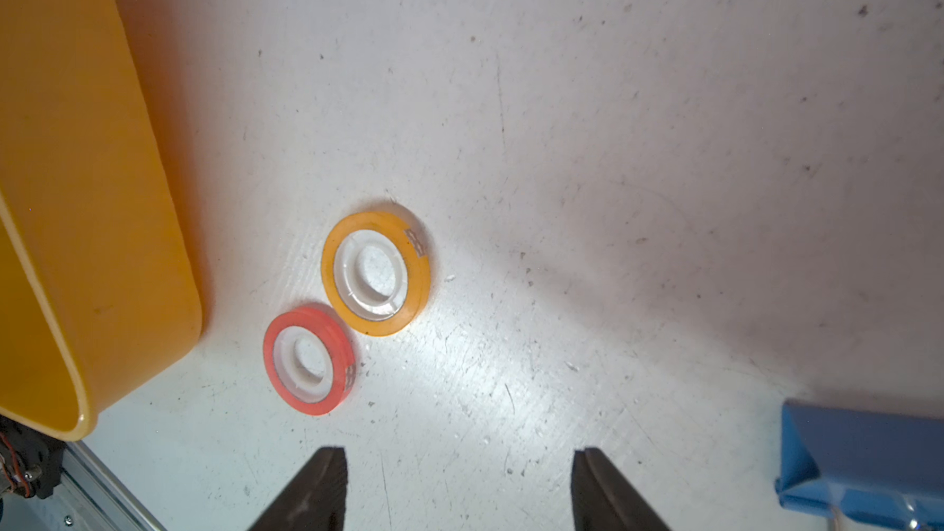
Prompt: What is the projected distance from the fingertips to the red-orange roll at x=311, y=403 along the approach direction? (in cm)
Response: Moving straight along its axis, the tool tip reaches the level of the red-orange roll at x=311, y=403 after 7.6 centimetres.

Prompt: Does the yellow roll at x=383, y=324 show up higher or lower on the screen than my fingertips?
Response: The yellow roll at x=383, y=324 is higher in the camera image.

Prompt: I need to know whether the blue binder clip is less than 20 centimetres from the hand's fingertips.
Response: yes

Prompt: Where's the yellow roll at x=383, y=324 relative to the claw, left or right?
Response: With respect to the fingers, the yellow roll at x=383, y=324 is located on the left.

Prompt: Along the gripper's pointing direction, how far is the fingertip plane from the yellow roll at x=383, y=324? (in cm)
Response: Projected onto the approach axis, the distance from the fingertips to the yellow roll at x=383, y=324 comes to 7.3 centimetres.

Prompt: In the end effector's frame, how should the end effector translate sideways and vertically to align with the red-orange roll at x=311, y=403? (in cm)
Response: Aligning the claw with the red-orange roll at x=311, y=403 in the gripper frame takes 8.6 centimetres to the left and 5.8 centimetres down.

